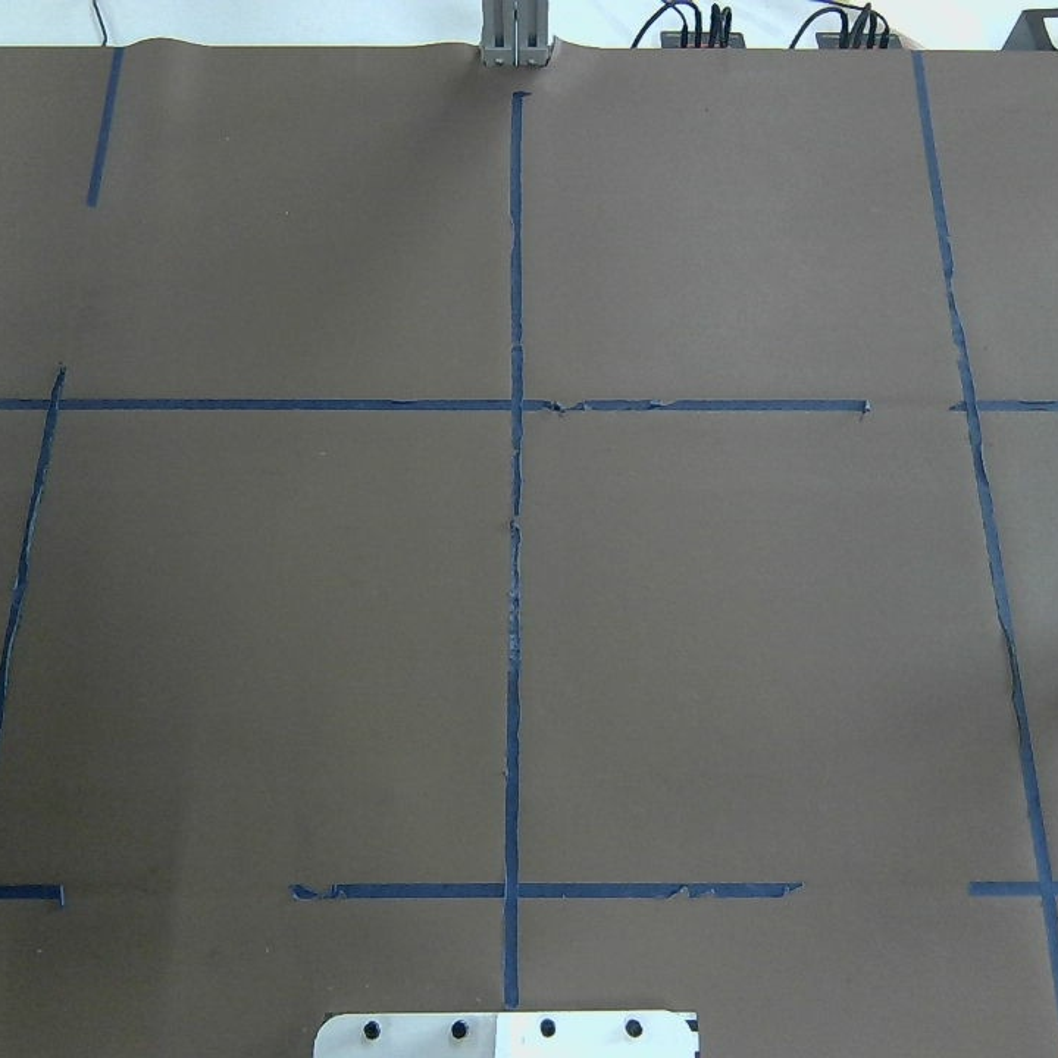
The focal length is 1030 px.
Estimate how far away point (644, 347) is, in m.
0.924
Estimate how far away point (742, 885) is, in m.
0.759
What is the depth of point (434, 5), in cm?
120.1
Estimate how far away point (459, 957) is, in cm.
73.9
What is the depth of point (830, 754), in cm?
79.4
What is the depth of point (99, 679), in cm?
81.1
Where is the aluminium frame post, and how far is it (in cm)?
(513, 33), 99.1 cm
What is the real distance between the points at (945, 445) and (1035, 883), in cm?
35.8
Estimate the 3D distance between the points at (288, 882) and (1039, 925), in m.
0.552
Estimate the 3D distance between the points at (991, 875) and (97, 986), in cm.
65.4
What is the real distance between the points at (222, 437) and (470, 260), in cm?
27.6
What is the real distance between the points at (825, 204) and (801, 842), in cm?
58.5
